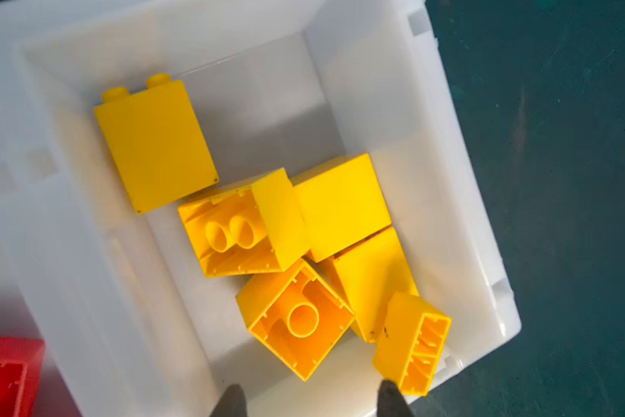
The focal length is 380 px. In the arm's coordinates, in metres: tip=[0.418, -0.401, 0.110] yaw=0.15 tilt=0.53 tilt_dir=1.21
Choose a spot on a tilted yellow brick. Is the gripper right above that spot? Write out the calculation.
Tilted yellow brick: at (413, 344)
Where the gripper would land: (269, 309)
Error right in the image ~ 0.056 m
Error up in the image ~ -0.017 m
Image right, in the arm's axes = (cos(yaw), sin(yaw)) = (cos(0.15), sin(0.15)) = (0.989, 0.149)
Image up, in the arm's axes = (-sin(yaw), cos(yaw)) = (-0.149, 0.989)
Move = error right * image right + error up * image up = 0.056 * (0.989, 0.149) + (-0.017) * (-0.149, 0.989) = (0.058, -0.008) m
Goal = tip + move = (0.418, -0.401) + (0.058, -0.008) = (0.476, -0.409) m
Distance to move = sqrt(0.058**2 + (-0.008)**2) = 0.059 m
Lined up (within 0.02 m)? 0.059 >= 0.02, so no
